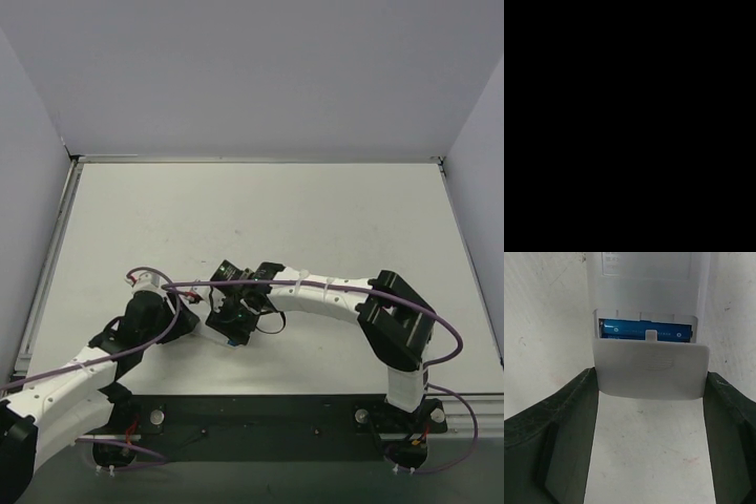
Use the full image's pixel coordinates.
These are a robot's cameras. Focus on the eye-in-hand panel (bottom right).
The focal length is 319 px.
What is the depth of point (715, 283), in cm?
15.4
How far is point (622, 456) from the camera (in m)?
0.22
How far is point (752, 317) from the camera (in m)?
0.16
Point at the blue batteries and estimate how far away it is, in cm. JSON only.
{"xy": [643, 328], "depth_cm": 15.2}
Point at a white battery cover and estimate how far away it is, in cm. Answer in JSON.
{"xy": [652, 367], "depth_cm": 13.8}
